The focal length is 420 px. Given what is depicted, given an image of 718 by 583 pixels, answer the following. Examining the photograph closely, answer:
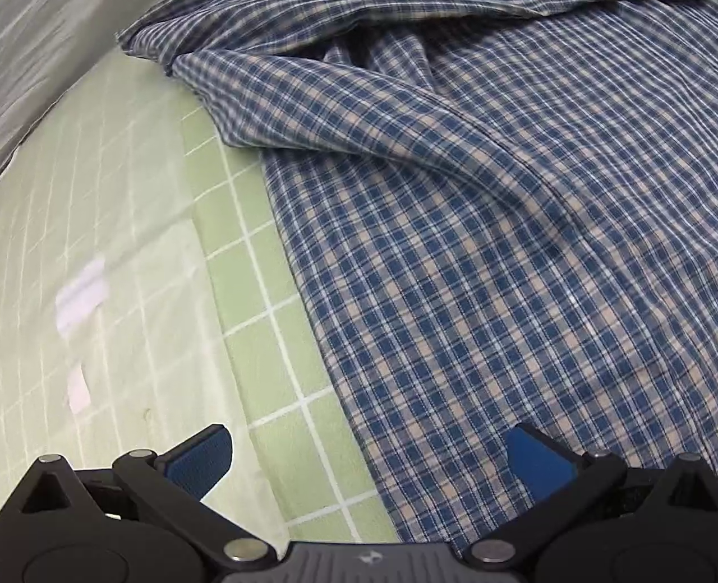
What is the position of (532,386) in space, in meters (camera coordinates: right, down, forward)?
(0.066, 0.036, 0.146)

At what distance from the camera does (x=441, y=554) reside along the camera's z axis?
54 mm

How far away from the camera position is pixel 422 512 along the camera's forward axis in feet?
0.46

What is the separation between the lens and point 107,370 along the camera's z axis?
0.700 ft

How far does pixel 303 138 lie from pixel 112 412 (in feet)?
0.61

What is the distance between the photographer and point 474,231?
172mm

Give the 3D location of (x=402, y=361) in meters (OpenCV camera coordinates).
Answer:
(0.017, 0.028, 0.164)

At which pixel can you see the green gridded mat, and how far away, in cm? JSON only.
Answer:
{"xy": [268, 280], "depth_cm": 19.9}

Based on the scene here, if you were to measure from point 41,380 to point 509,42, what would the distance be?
38.9 cm

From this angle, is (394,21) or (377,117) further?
(394,21)

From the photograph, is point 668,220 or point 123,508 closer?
point 123,508

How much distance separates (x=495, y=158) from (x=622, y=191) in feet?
0.20

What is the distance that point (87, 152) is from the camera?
1.037 ft

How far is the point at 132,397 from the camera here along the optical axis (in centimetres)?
20.1

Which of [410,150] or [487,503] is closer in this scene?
[487,503]

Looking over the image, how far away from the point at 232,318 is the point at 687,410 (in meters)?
0.21

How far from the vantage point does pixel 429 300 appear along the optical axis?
169 millimetres

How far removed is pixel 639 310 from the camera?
0.14 m
